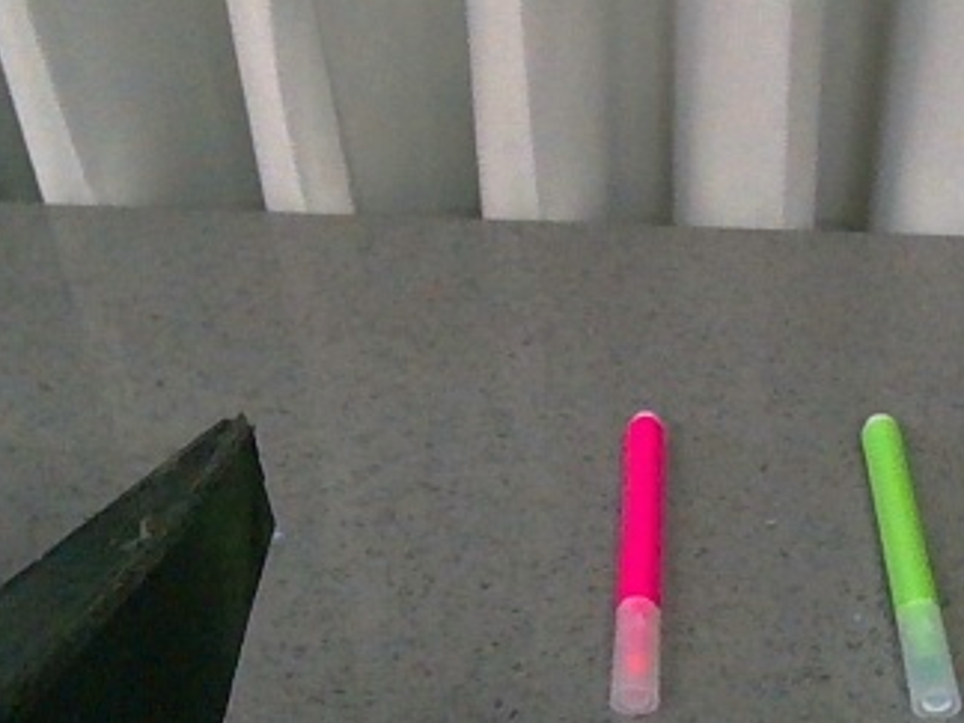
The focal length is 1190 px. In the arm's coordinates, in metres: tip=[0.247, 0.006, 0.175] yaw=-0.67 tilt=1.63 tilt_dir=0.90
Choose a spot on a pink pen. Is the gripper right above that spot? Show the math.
Pink pen: at (641, 528)
Where the gripper would land: below the picture
Error right in the picture ≈ -0.013 m
Error up in the picture ≈ 0.251 m
Picture right, in the arm's axes = (cos(yaw), sin(yaw)) = (cos(-0.67), sin(-0.67)) = (0.784, -0.621)
Picture up, in the arm's axes = (-sin(yaw), cos(yaw)) = (0.621, 0.784)
Move = error right × picture right + error up × picture up = -0.013 × (0.784, -0.621) + 0.251 × (0.621, 0.784) = (0.146, 0.205) m
Target = tip + move = (0.247, 0.006) + (0.146, 0.205) = (0.393, 0.211) m
Distance to move = √(0.146² + 0.205²) = 0.252 m
Lined up (within 0.02 m)? 0.252 ≥ 0.02, so no
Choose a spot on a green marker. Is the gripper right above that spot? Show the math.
Green marker: at (905, 551)
Where the gripper would land: below the picture
Error right in the picture ≈ 0.081 m
Error up in the picture ≈ 0.240 m
Picture right, in the arm's axes = (cos(yaw), sin(yaw)) = (cos(-0.67), sin(-0.67)) = (0.784, -0.621)
Picture up, in the arm's axes = (-sin(yaw), cos(yaw)) = (0.621, 0.784)
Move = error right × picture right + error up × picture up = 0.081 × (0.784, -0.621) + 0.240 × (0.621, 0.784) = (0.213, 0.138) m
Target = tip + move = (0.247, 0.006) + (0.213, 0.138) = (0.460, 0.144) m
Distance to move = √(0.213² + 0.138²) = 0.254 m
Lined up (within 0.02 m)? 0.254 ≥ 0.02, so no
